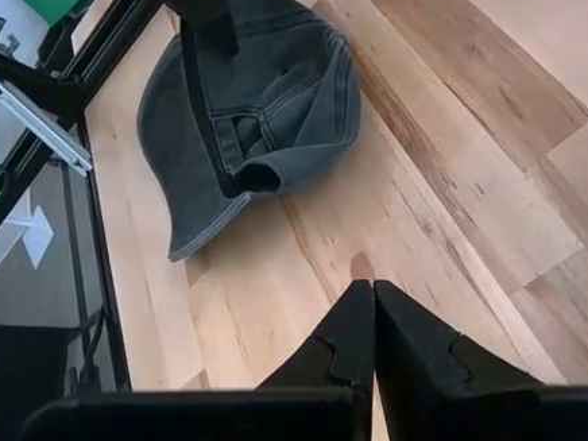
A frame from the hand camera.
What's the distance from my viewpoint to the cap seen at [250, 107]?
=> Depth: 374 millimeters.
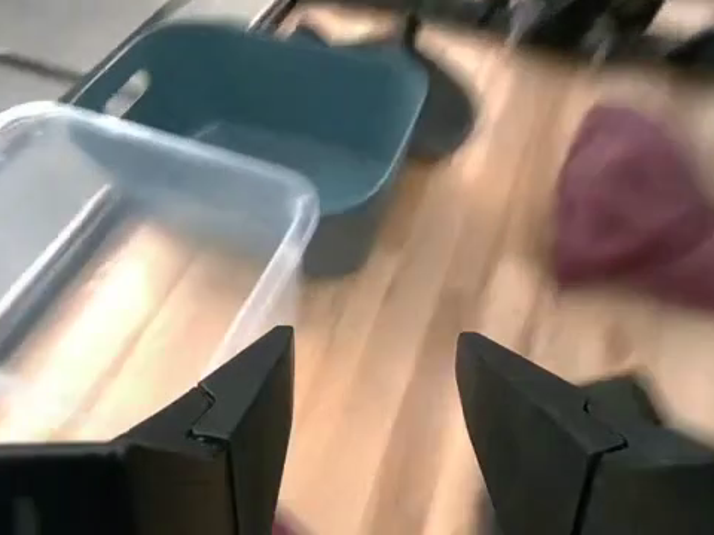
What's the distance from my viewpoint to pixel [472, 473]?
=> Depth: 351 millimeters.
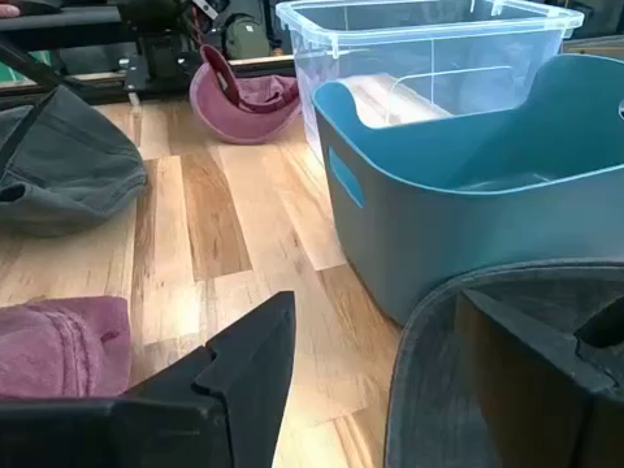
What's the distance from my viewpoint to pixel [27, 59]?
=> Depth: 598 millimeters.
